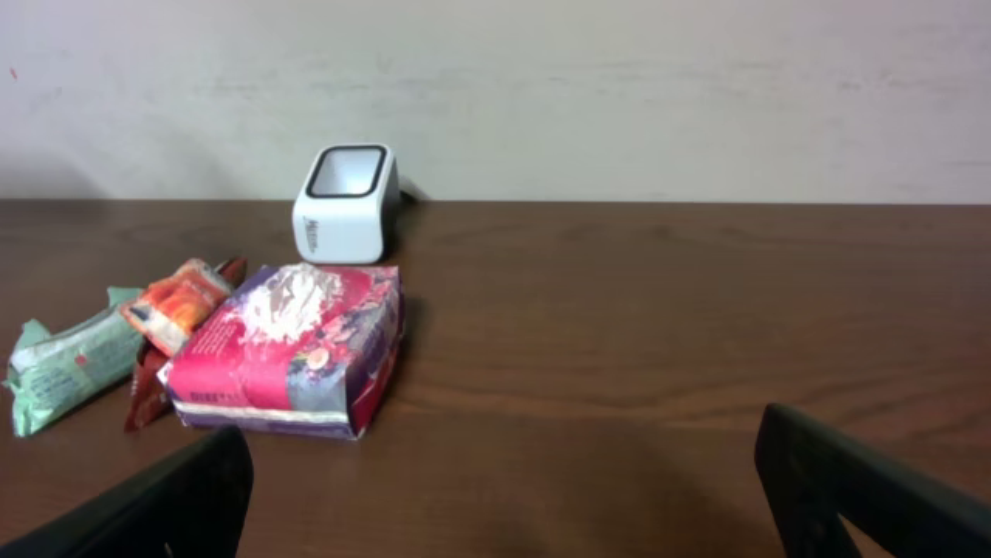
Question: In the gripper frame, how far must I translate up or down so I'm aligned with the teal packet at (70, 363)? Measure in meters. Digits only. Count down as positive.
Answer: 0.119

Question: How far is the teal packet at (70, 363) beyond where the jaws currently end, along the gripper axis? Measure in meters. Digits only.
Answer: 0.204

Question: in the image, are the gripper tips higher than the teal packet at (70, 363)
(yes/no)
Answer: no

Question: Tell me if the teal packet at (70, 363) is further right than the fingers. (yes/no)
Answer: no

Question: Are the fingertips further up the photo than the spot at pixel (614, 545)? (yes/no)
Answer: yes

